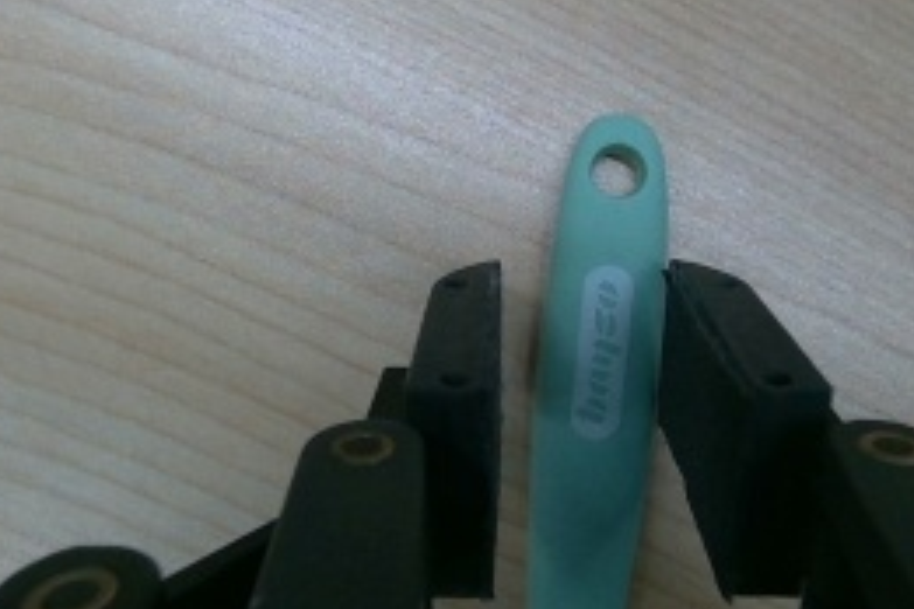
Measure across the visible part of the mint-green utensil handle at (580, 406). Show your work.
Real size ≈ 1.5 cm
Edges: (532, 402), (654, 412)
Apparent size = √((654 - 532)² + (412 - 402)²) = 122 px
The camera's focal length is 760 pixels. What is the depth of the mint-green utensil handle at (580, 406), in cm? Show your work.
Depth = focal length × real size / apparent size = 760 × 1.5 / 122 = 9.3 cm
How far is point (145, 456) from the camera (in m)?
0.118
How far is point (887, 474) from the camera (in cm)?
6.4
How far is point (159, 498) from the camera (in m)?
0.118
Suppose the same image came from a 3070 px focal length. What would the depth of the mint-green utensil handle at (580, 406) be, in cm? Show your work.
Depth = focal length × real size / apparent size = 3070 × 1.5 / 122 = 37.7 cm
